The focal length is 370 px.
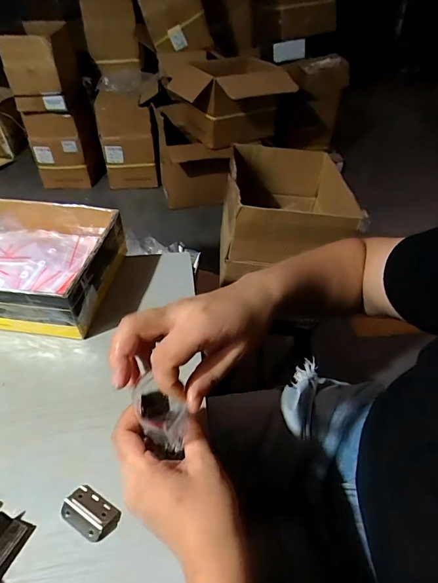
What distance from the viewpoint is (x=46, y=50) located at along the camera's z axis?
166.5 centimetres

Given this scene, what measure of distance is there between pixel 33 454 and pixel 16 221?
1.152 feet

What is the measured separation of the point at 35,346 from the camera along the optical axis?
432 millimetres

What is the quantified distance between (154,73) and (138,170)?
1.683ft

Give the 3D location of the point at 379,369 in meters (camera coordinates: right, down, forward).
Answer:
(0.586, 0.285, 1.344)

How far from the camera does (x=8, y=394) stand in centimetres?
38.8

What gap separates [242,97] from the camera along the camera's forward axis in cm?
164.2

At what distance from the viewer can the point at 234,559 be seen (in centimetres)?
23.7

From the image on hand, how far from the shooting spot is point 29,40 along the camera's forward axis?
5.316 ft

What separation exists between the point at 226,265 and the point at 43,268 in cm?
36.6

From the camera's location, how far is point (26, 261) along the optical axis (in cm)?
47.4

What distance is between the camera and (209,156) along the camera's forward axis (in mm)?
1826

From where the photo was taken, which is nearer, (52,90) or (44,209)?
(44,209)

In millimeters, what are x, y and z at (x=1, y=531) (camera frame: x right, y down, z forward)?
(-172, 190, 293)

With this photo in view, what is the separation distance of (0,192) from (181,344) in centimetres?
231.7

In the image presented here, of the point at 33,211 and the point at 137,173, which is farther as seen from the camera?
the point at 137,173

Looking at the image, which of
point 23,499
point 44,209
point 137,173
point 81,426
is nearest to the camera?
point 23,499

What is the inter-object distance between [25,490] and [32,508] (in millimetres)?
18

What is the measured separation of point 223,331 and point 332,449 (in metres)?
0.323

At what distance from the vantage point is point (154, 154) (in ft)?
6.987

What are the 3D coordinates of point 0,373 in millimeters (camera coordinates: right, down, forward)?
(-241, 91, 406)

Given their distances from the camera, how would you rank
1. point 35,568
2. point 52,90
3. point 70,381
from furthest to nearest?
point 52,90 > point 70,381 > point 35,568

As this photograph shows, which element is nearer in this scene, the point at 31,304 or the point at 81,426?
the point at 81,426
